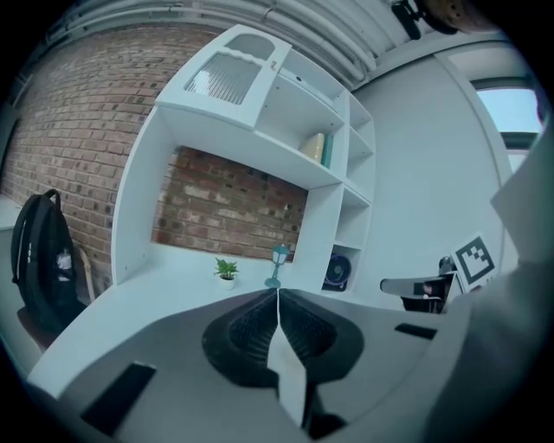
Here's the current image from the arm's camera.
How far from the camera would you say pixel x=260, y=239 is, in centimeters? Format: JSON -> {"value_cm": 72.4}
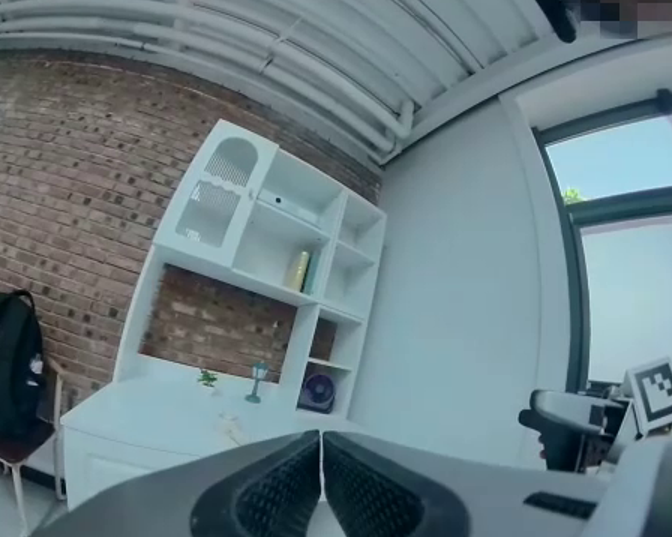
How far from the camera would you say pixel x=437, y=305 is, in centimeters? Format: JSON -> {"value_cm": 108.3}
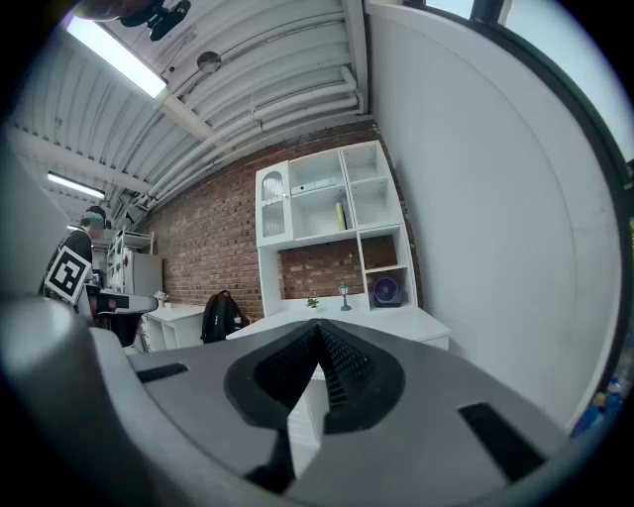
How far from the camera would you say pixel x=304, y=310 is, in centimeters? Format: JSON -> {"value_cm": 113.1}
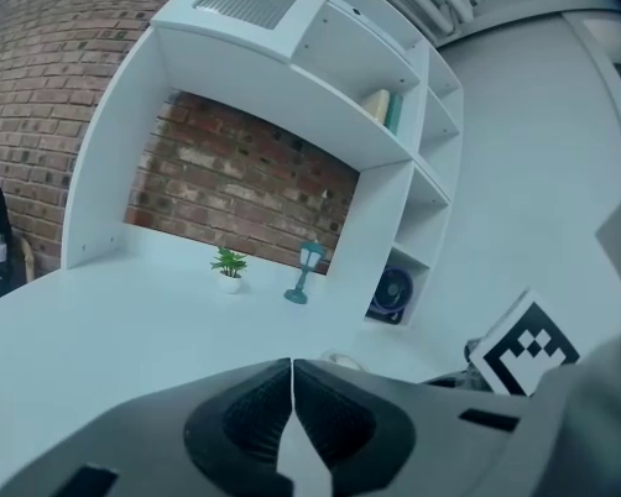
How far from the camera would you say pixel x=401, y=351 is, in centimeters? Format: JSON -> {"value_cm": 42.6}
